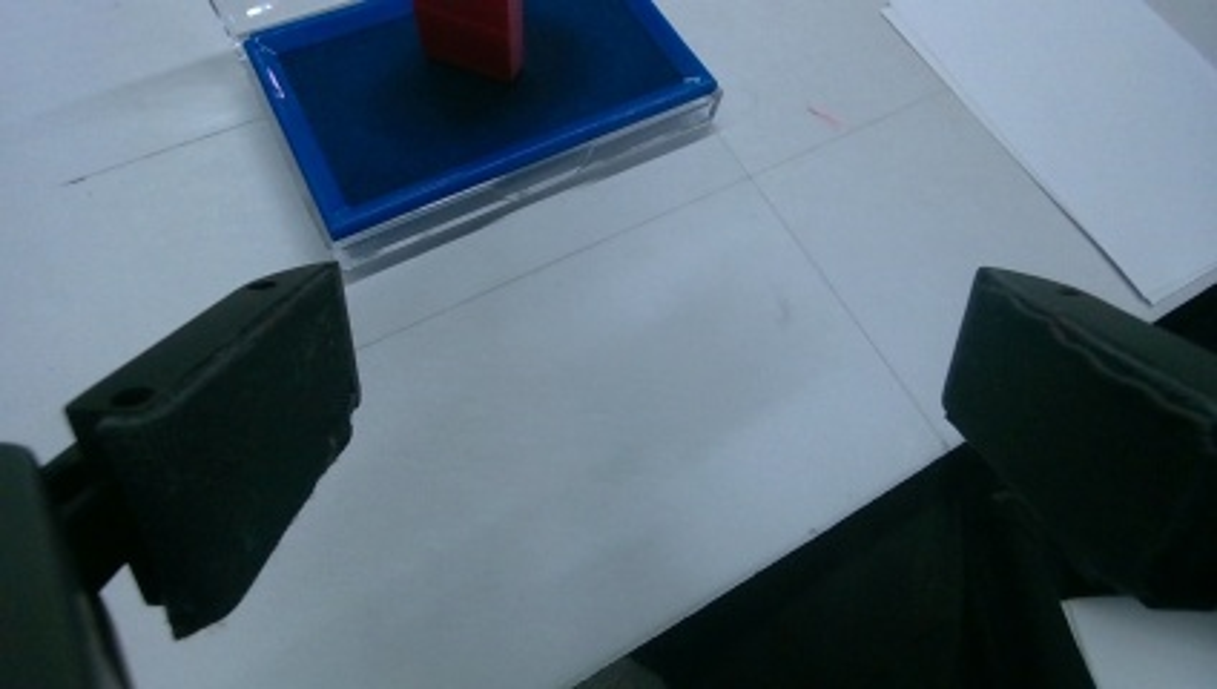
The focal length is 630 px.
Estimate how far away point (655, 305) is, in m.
0.19
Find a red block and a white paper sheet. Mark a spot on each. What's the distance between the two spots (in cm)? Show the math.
Red block: at (475, 33), depth ≈ 19.2 cm
White paper sheet: at (1077, 130), depth ≈ 23.4 cm
Gap in the image plane ≈ 21.9 cm
Depth gap = 23.4 − 19.2 = 4.2 cm
Total distance = √(gap in the image plane² + depth gap²) = √(21.9² + 4.2²) = 22.3 cm
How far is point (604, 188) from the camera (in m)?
0.21
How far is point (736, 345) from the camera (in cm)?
18.8
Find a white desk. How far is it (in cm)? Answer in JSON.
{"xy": [575, 432], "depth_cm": 17.4}
